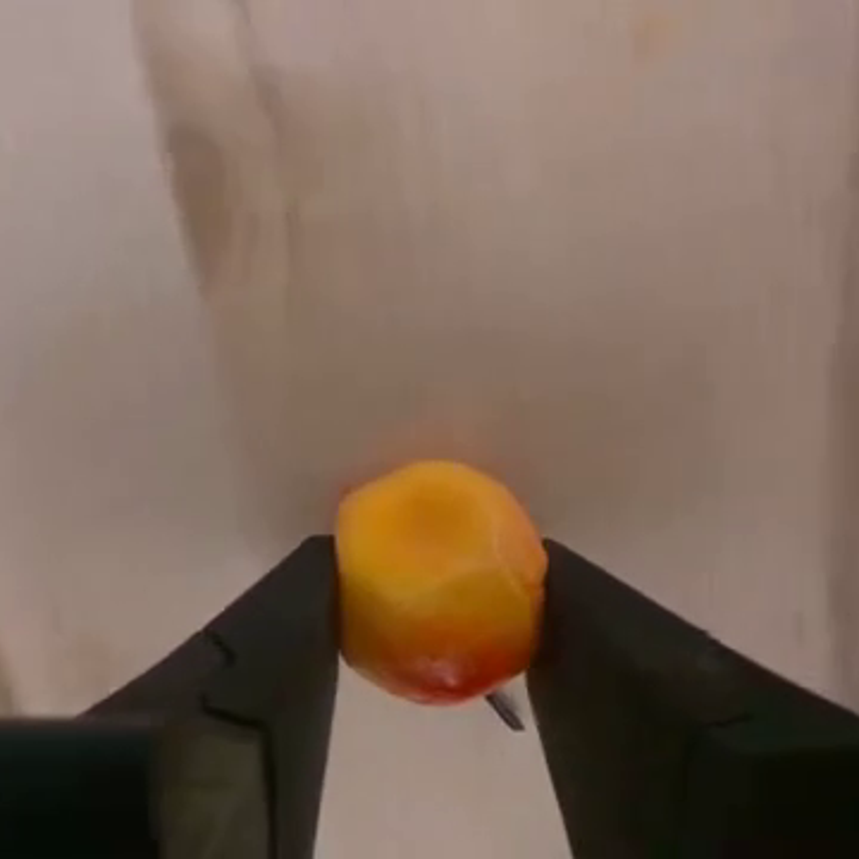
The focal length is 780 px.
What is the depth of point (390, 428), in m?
0.110
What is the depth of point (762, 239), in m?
0.103
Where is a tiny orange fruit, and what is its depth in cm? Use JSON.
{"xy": [437, 581], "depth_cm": 9.1}
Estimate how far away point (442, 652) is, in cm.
9.1
